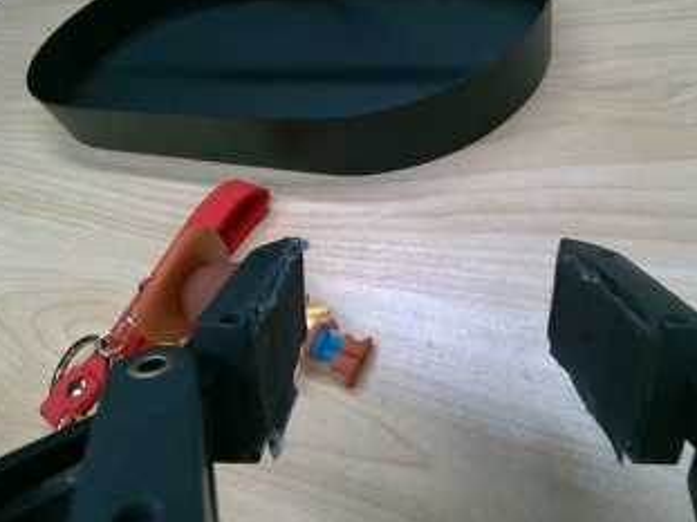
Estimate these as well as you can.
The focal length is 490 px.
**Is point (193,23) further away from the camera than point (449,337)? True or false?**
True

**What distance is the figure keychain near (335,355) from the camera at in centimetres? Roughly is fine. Leave out the unit.**
15

**From the camera, how far is point (586,57) in centimetres? Roughly is fine. Leave out the unit.**
20

**Seen from the camera, which is farther off, point (19,75) or point (124,247)?**
point (19,75)

